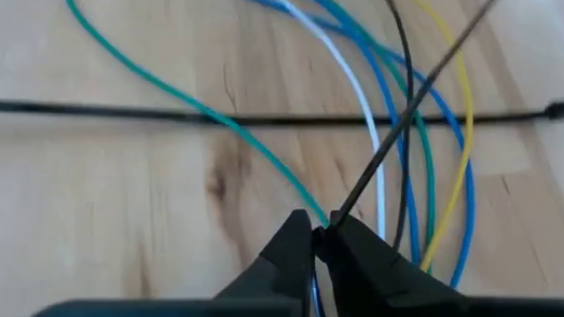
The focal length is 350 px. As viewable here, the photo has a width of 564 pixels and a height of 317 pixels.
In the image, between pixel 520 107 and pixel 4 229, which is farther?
pixel 520 107

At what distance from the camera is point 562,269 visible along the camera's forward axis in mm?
120

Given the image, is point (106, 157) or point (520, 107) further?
point (520, 107)

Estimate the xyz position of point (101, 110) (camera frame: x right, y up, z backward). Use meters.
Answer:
(-0.069, 0.018, -0.135)

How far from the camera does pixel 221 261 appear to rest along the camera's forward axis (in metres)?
0.11

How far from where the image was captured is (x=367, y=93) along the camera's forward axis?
0.15m

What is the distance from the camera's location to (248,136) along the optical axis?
13.3 centimetres

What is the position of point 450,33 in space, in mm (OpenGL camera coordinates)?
(79, 59, -164)

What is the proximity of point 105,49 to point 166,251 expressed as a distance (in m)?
0.09

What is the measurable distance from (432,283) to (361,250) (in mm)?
17

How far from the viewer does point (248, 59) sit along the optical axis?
0.15m

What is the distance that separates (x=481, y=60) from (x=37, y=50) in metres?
0.19

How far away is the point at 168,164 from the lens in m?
0.13

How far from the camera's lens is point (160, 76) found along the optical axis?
144 millimetres

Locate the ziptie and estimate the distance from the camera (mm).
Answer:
(432, 79), 149 mm

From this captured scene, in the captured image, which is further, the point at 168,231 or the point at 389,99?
the point at 389,99

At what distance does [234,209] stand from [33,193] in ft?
0.23

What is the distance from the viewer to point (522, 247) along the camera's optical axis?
12.3 centimetres
